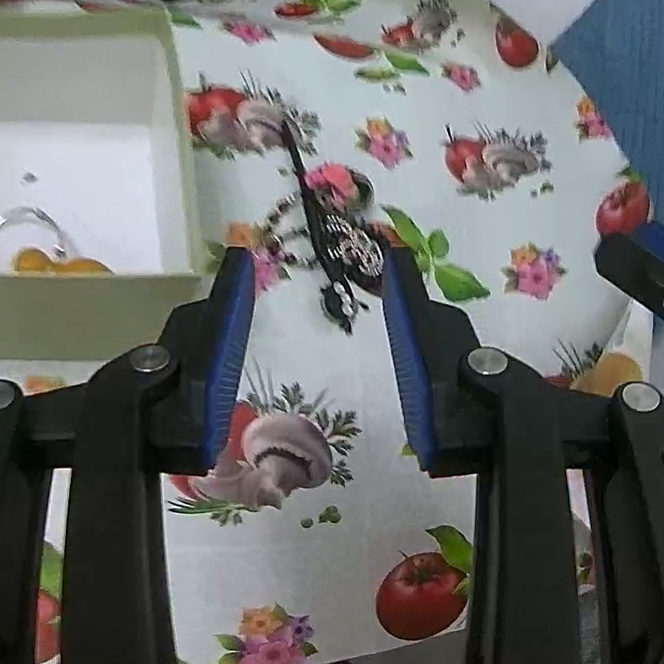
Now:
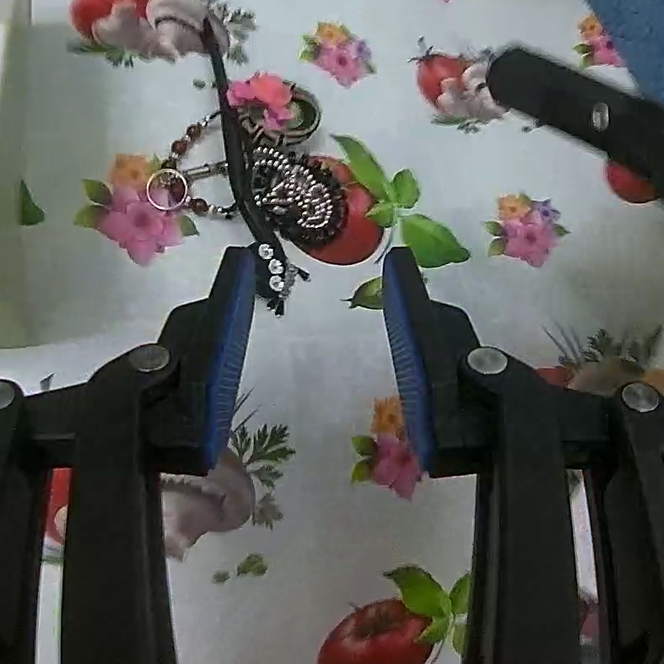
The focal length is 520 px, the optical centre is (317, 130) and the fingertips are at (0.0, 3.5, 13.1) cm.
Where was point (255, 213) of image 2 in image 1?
[330, 263]
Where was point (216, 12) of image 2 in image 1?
[290, 115]
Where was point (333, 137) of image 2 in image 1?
[383, 207]
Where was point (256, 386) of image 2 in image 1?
[333, 381]
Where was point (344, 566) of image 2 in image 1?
[396, 523]
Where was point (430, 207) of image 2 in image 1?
[457, 258]
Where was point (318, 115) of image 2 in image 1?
[371, 191]
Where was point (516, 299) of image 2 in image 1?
[527, 325]
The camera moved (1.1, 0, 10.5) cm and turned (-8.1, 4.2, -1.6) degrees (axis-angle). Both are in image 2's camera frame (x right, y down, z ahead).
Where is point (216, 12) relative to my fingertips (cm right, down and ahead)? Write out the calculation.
In image 1: (290, 115)
Lens distortion: too large to triangulate
Estimated depth ≈ 32.4 cm
Right of the camera ≈ -6.5 cm
Down from the camera ≈ -7.6 cm
From the fingertips = (right, down, depth) - fingertips = (-6.5, -7.6, 32.4) - (0.0, 3.5, 13.1) = (-6.5, -11.1, 19.3) cm
Would closing now pinch that exact spot? no
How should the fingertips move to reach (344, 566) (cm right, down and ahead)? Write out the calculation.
In image 1: (396, 523)
Lens distortion: too large to triangulate
Estimated depth ≈ 17.7 cm
Right of the camera ≈ 1.3 cm
Down from the camera ≈ 20.2 cm
From the fingertips = (right, down, depth) - fingertips = (1.3, 20.2, 17.7) - (0.0, 3.5, 13.1) = (1.3, 16.7, 4.6) cm
Would closing now pinch that exact spot? no
